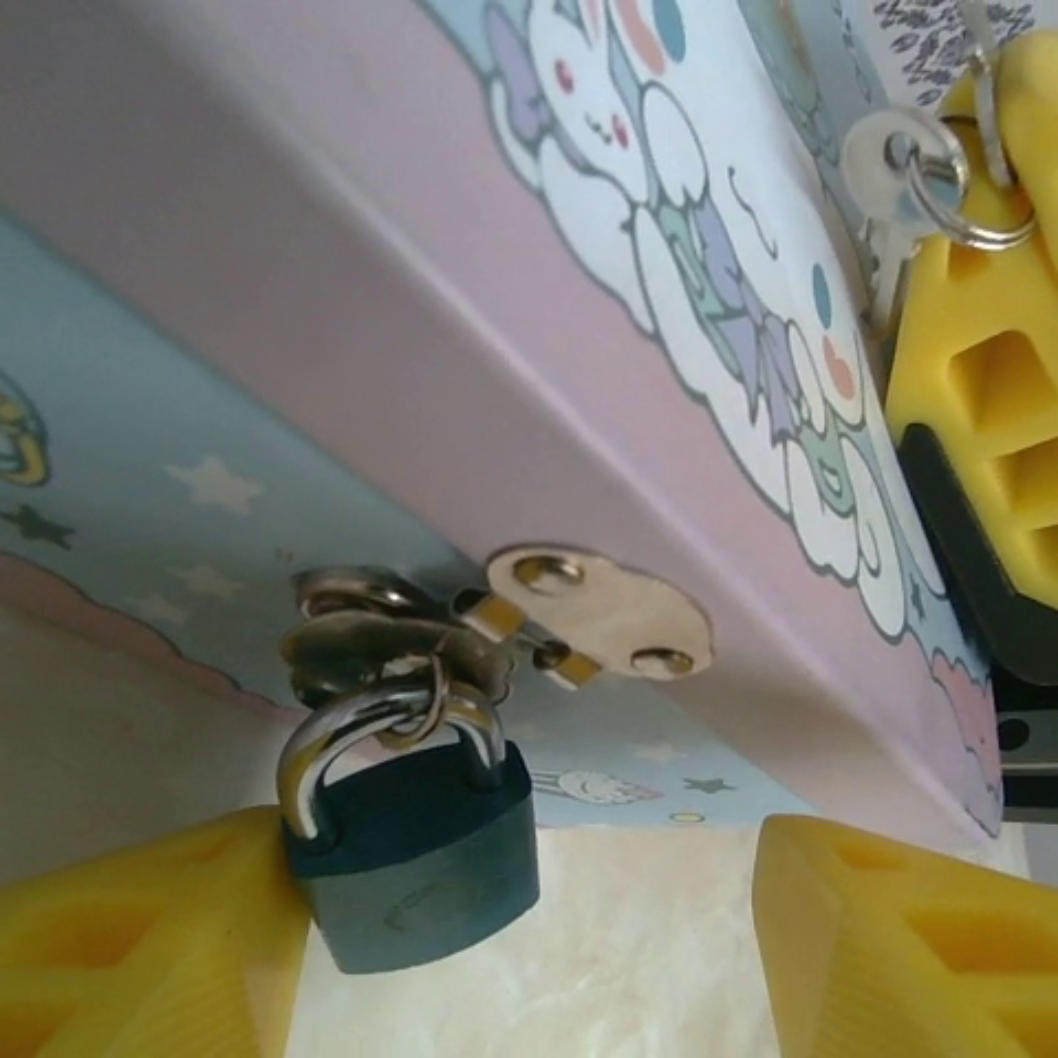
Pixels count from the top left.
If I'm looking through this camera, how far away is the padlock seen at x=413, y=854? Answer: The depth is 7.9 cm.
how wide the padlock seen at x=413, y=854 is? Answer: About 2.4 cm across.
